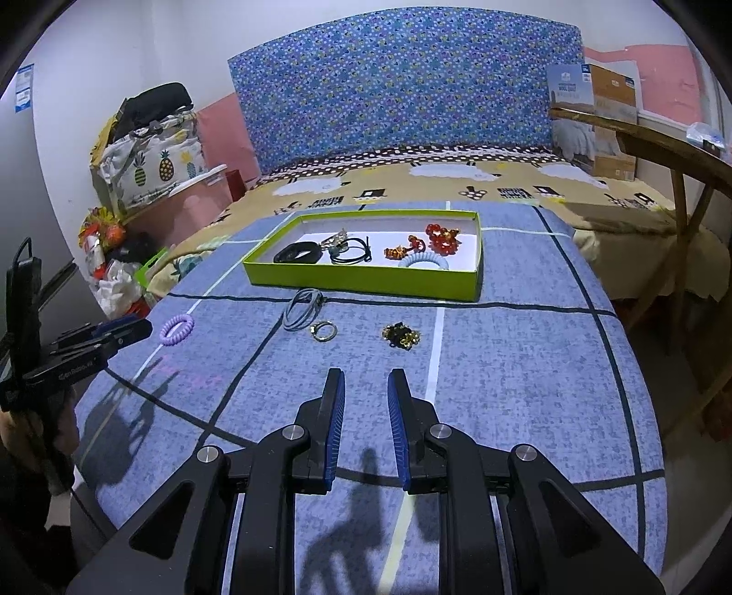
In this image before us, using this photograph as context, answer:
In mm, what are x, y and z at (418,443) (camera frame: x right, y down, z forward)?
(16, 40, 74)

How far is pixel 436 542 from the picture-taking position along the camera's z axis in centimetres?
10.7

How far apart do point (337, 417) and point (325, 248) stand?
1.037 ft

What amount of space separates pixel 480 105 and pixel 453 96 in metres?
0.144

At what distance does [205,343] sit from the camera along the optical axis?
27.2 centimetres

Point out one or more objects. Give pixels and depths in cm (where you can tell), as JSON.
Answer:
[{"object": "tray", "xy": [366, 282], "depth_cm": 28.0}, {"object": "pale blue coil", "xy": [423, 262]}, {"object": "ring", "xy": [324, 331]}, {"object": "black cord", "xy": [352, 251]}, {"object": "black band", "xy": [298, 253]}, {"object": "grey cord", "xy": [302, 314]}]

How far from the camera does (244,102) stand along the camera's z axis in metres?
1.206

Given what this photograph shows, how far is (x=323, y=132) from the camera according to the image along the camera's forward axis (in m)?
1.301

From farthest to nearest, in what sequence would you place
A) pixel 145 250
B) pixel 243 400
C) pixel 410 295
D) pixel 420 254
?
pixel 145 250 → pixel 420 254 → pixel 410 295 → pixel 243 400

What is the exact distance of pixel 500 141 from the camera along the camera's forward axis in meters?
1.156

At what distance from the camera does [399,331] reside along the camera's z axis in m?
0.229

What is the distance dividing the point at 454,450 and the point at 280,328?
0.228m

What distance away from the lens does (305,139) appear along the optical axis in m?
1.339

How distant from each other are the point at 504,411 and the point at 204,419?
227 mm

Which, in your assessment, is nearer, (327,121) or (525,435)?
(525,435)

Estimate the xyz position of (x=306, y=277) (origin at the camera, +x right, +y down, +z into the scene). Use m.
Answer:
(-0.064, -0.033, 0.307)

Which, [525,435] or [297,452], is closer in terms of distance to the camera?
[297,452]

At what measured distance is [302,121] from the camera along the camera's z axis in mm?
1273
